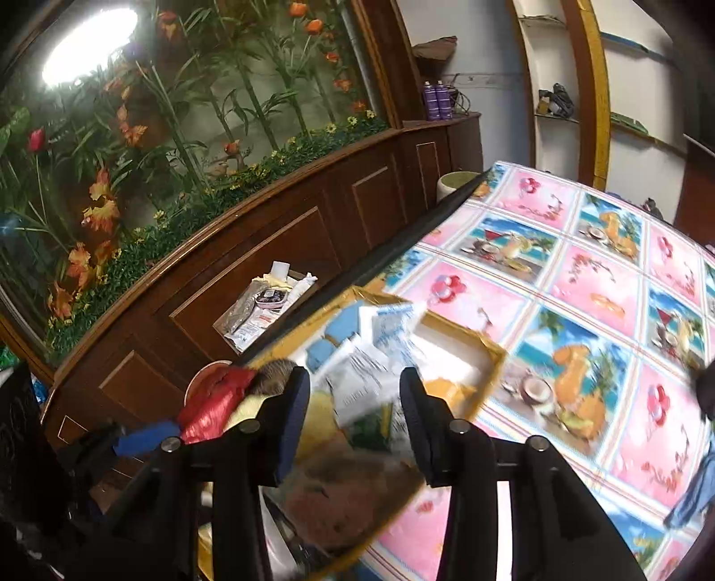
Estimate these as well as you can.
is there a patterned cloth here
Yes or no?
Yes.
